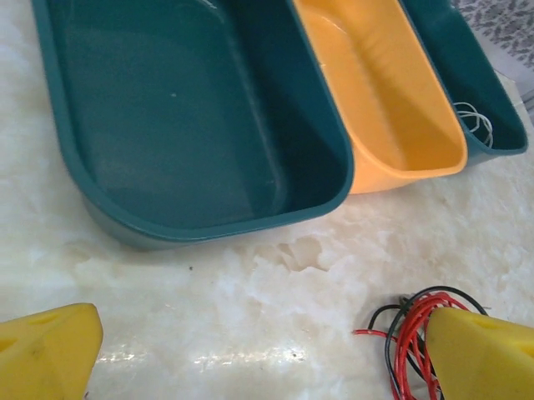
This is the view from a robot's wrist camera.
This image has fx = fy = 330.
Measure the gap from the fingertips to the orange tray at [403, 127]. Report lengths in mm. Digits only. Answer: 314
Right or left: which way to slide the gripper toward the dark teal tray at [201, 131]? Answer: left
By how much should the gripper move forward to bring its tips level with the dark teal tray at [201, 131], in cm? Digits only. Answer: 16.6
